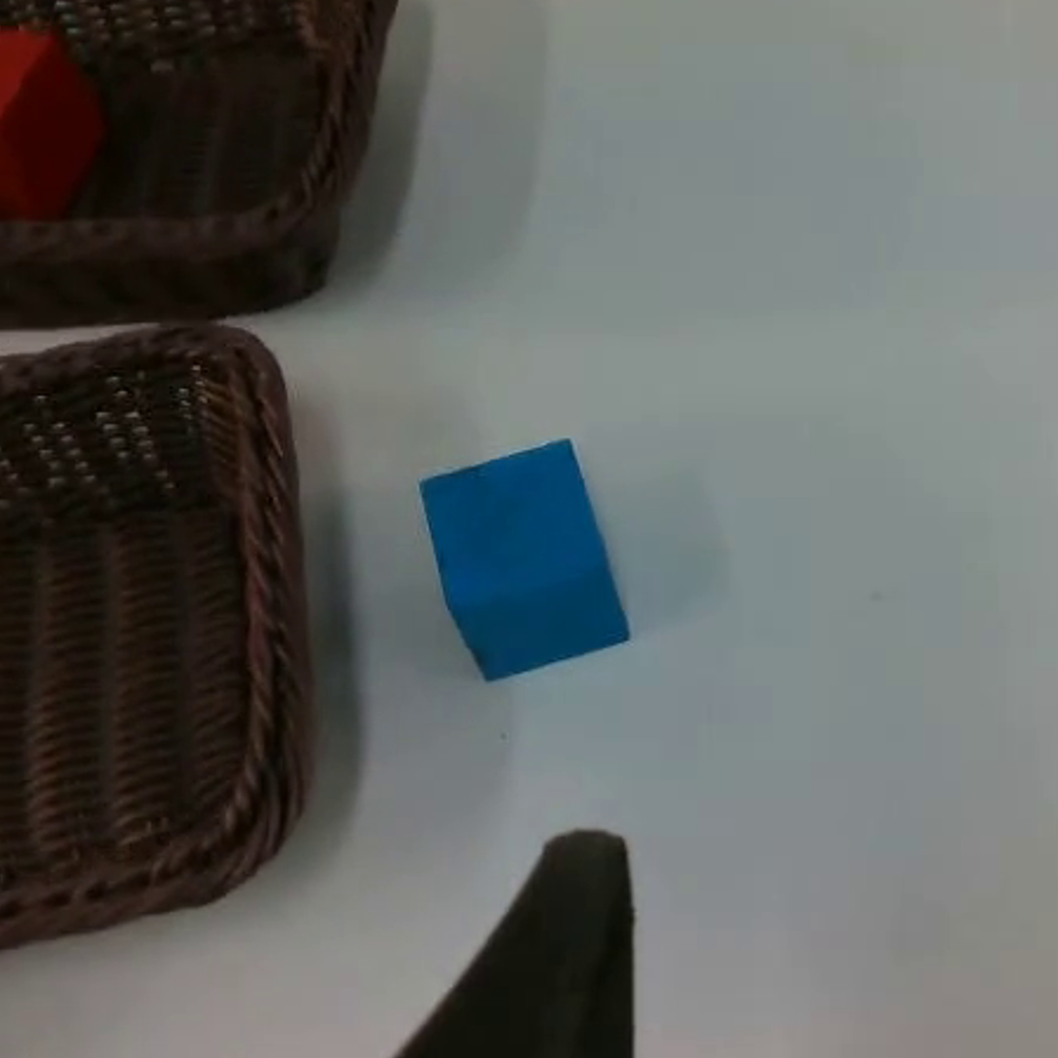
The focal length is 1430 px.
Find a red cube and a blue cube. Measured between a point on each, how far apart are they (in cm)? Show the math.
Red cube: pixel (24, 126), depth: about 54.0 cm
Blue cube: pixel (521, 557), depth: about 42.4 cm
Offset across the image: about 25.4 cm
Depth offset = 54.0 - 42.4 = 11.6 cm
Distance = sqrt(offset across the image^2 + depth offset^2) = sqrt(25.4^2 + 11.6^2) = 27.9 cm
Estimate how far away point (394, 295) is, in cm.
55.5
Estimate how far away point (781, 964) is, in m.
0.40
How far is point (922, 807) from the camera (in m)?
0.42
